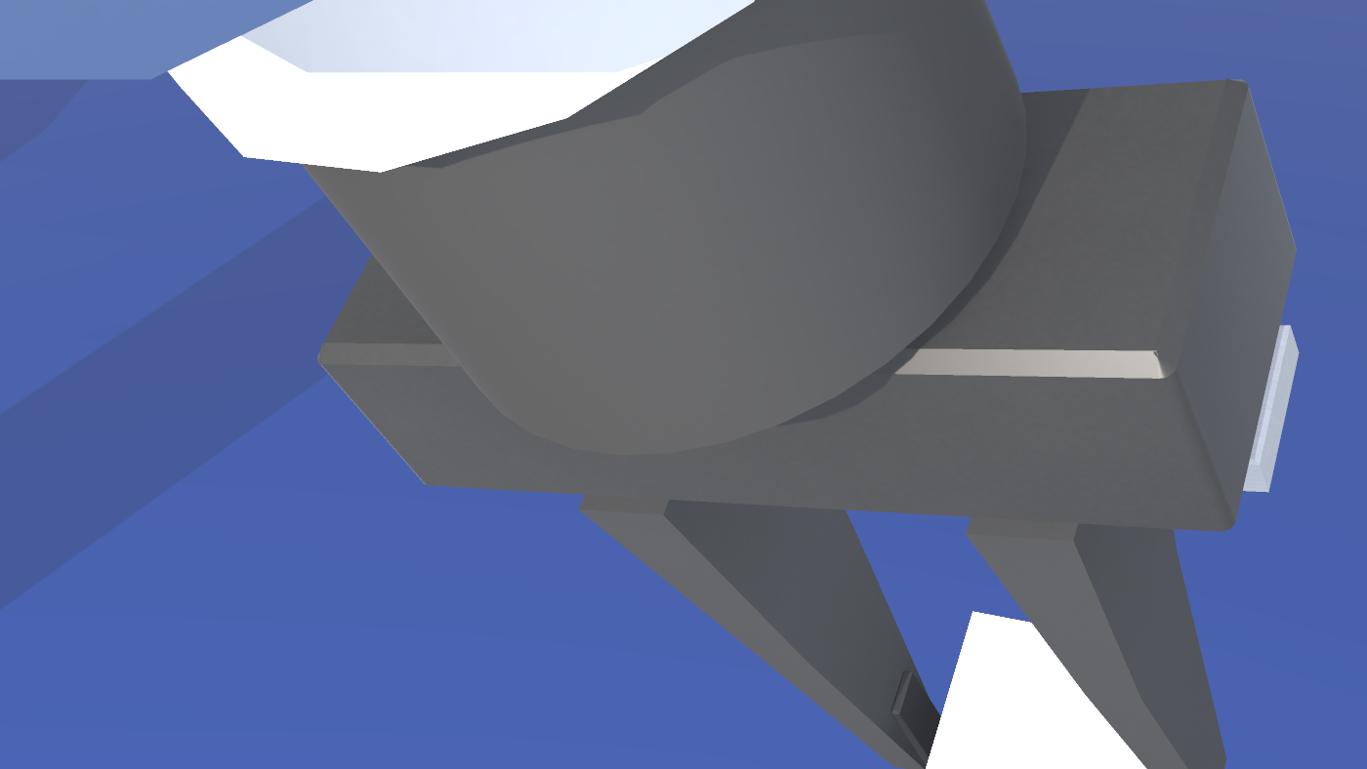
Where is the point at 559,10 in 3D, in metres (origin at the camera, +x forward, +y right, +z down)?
(0.151, -0.010, -0.029)

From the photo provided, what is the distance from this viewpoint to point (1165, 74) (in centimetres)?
109.9

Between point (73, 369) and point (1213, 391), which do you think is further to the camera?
point (73, 369)

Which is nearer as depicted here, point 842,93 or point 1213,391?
point 842,93

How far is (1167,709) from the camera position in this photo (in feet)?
0.875

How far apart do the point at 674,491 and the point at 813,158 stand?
0.228 feet

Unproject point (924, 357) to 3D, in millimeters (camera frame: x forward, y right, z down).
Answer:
(196, 24, -3)

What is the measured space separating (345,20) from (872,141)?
0.170 ft

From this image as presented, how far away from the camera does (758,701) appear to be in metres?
0.689

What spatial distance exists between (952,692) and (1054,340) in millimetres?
125

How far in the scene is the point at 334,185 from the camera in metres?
0.183

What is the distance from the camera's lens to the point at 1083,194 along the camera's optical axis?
0.200 m

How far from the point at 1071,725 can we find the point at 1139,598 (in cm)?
5.2

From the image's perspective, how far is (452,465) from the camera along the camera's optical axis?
9.82 inches

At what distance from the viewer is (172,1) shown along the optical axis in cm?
11.7

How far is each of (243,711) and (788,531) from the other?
1.497 feet

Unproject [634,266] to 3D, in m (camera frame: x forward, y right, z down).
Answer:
(0.177, -0.004, -0.011)

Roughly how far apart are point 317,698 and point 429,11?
571 mm

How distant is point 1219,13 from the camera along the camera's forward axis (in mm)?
1166

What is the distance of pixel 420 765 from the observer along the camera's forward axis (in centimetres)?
66.5

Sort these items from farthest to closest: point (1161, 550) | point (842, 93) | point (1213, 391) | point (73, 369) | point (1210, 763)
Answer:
point (73, 369)
point (1210, 763)
point (1161, 550)
point (1213, 391)
point (842, 93)

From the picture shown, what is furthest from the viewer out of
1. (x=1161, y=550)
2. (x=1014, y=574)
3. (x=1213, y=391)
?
(x=1161, y=550)
